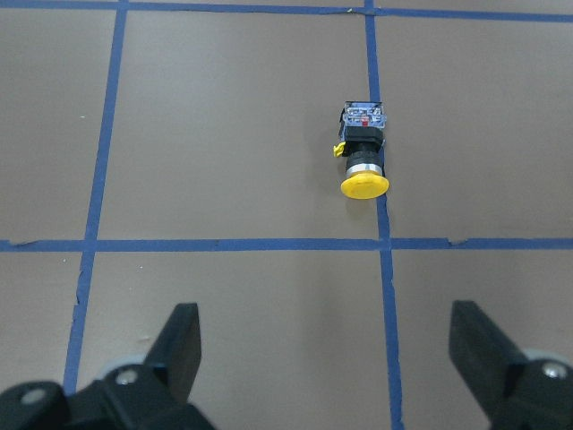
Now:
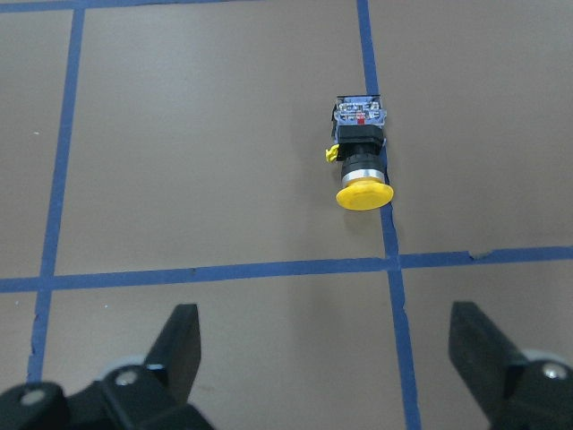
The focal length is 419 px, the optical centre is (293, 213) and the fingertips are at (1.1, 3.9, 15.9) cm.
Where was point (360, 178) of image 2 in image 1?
[362, 170]
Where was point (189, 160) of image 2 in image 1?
[215, 148]
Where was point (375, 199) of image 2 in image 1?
[373, 189]
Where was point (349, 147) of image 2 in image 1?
[354, 144]
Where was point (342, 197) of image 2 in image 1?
[346, 186]
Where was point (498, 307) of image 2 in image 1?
[470, 286]
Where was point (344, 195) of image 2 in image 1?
[347, 185]
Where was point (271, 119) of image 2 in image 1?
[288, 117]
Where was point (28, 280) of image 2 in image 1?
[74, 242]
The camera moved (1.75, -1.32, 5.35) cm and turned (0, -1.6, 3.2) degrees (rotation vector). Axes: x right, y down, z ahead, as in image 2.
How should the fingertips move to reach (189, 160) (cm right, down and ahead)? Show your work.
Same point in image 1: (215, 148)
Lens distortion: small
Corrected for the turn = (215, 148) rotated by (0, 1.6, -3.2) degrees = (224, 152)
Parallax in x = 224 − 189 = 35 px
Pixels from centre = 224 − 293 = -69 px
Depth = (focal length × move right − pixels from centre × move ahead) / parallax = (419 × 1.75 − (-69) × 5.35) / 35 = (733.25 − (-369.15)) / 35 = 1102.4 / 35 = 31.5 cm
Right of the camera = (x − centre x) × depth / focal length = (189 − 293) × 31.5 / 419 = -7.8 cm
Down from the camera = (y − centre y) × depth / focal length = (160 − 213) × 31.5 / 419 = -4.0 cm
Offset = (right, down, depth) − fingertips = (-7.8, -4.0, 31.5) − (1.1, 3.9, 15.9) = (-8.9, -7.9, 15.6) cm
If I closed now, would that point be between the fingertips? no
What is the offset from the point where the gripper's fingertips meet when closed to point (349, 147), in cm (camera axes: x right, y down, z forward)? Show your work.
Same point in image 1: (354, 144)
Lens distortion: small
Corrected for the turn = (354, 144) rotated by (0, 1.6, -3.2) degrees = (362, 140)
Parallax in x = 362 − 349 = 13 px
Pixels from centre = 362 − 293 = 69 px
Depth = (focal length × move right − pixels from centre × move ahead) / parallax = (419 × 1.75 − 69 × 5.35) / 13 = (733.25 − 369.15) / 13 = 364.1 / 13 = 28.0 cm
Right of the camera = (x − centre x) × depth / focal length = (349 − 293) × 28.0 / 419 = 3.7 cm
Down from the camera = (y − centre y) × depth / focal length = (147 − 213) × 28.0 / 419 = -4.4 cm
Offset = (right, down, depth) − fingertips = (3.7, -4.4, 28.0) − (1.1, 3.9, 15.9) = (2.6, -8.3, 12.1) cm
If I closed now, would that point be between the fingertips? no
